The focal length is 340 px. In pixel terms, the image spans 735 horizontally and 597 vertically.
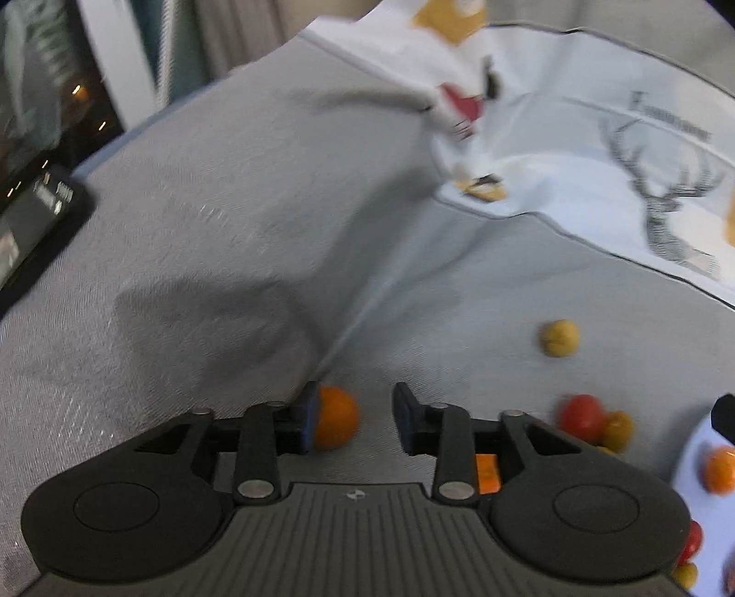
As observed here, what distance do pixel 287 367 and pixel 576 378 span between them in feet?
0.65

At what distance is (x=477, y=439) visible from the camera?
9.5cm

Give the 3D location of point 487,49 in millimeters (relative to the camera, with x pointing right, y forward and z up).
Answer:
(146, 290, 297)

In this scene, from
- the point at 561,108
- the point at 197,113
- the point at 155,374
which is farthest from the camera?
the point at 561,108

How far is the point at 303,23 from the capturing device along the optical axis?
562 millimetres

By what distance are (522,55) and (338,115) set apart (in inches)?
11.33

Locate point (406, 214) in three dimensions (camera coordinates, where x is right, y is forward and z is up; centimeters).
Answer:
(4.0, 29.0, 8.2)

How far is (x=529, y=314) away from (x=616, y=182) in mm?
252

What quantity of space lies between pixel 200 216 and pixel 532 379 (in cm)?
22.0

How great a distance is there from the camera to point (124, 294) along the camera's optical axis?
103mm

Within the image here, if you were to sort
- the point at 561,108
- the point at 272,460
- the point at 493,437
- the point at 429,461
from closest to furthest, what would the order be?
the point at 272,460 → the point at 493,437 → the point at 429,461 → the point at 561,108

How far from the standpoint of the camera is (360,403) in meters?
0.22

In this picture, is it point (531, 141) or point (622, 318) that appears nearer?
point (622, 318)

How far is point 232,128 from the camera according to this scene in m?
0.14

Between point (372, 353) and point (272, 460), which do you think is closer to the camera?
point (272, 460)

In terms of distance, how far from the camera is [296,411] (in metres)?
0.11

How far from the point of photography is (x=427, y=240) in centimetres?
30.7

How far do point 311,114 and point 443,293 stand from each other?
0.532ft

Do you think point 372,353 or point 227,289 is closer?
point 227,289

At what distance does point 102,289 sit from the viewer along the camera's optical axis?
0.10 m

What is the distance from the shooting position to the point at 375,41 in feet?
0.70

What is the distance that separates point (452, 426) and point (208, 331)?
10.4 centimetres

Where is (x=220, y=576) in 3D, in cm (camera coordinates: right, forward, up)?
(-2.0, 3.5, -3.9)
